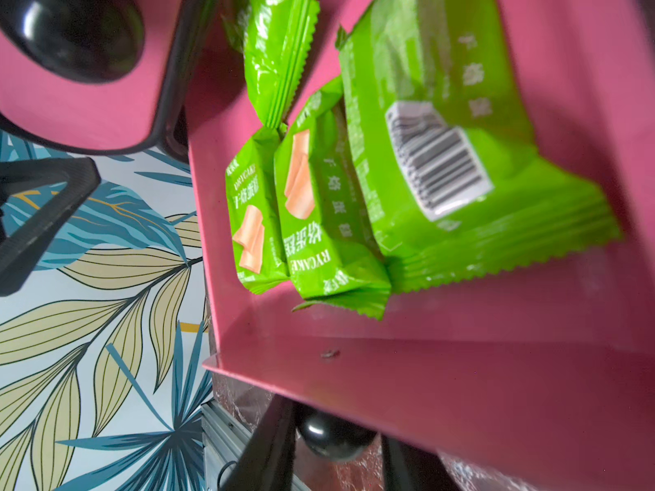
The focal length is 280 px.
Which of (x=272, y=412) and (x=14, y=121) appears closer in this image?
(x=272, y=412)

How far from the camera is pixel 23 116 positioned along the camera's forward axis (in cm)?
11.6

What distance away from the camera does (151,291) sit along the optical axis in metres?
0.536

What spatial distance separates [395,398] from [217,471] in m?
0.573

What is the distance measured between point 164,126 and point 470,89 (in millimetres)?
142

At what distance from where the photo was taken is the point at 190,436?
1.821 feet

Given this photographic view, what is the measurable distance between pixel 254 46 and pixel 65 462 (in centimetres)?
63.5

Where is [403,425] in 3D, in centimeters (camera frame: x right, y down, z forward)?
(1.7, 3.7, 6.0)

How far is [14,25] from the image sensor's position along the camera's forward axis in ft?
0.213

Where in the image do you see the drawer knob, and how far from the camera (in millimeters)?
(334, 433), 78 millimeters

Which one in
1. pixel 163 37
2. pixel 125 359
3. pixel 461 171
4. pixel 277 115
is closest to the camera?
pixel 461 171

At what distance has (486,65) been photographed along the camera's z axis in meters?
0.066

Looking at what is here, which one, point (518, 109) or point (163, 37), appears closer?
point (518, 109)

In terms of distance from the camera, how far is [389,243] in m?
0.083

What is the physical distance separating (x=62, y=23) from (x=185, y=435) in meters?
0.659

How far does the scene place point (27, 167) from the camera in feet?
0.493

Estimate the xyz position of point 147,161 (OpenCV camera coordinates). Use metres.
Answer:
(-0.352, -0.154, 0.552)

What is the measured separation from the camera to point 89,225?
49.0cm
